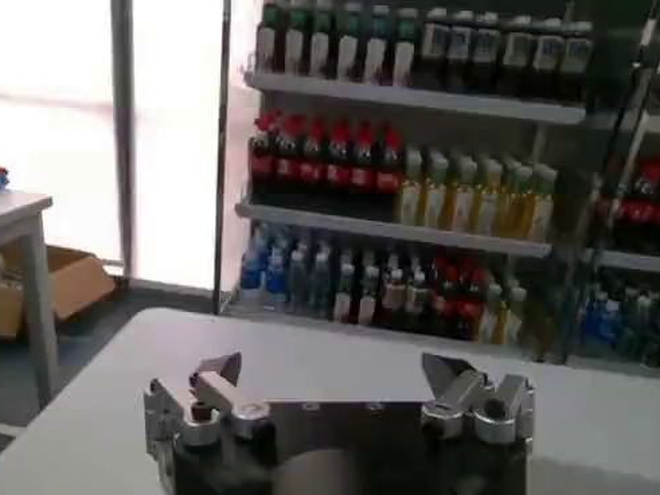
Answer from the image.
**Question:** Has the surface at column 269, row 39 got more than 200 cm of space between it and the camera?
(a) Yes
(b) No
**Answer:** (b)

**Question:** Give me the direct distance from the surface at column 328, row 327 to the surface at column 359, row 50.
(a) 25.7 cm
(b) 78.2 cm
(c) 54.0 cm
(d) 37.3 cm
**Answer:** (b)

**Question:** depth from camera for the surface at column 55, row 390
(a) 221.5 cm
(b) 109.0 cm
**Answer:** (b)

**Question:** Estimate the camera's range to the surface at column 331, row 176.
(a) 124.1 cm
(b) 239.5 cm
**Answer:** (a)

**Question:** How far into the scene is the surface at column 546, row 28, counting from the camera?
(a) 115.7 cm
(b) 19.8 cm
(c) 64.2 cm
(d) 35.6 cm
**Answer:** (a)

**Question:** So how far away from us is the surface at column 24, row 62 in this picture?
(a) 289.0 cm
(b) 185.5 cm
**Answer:** (b)

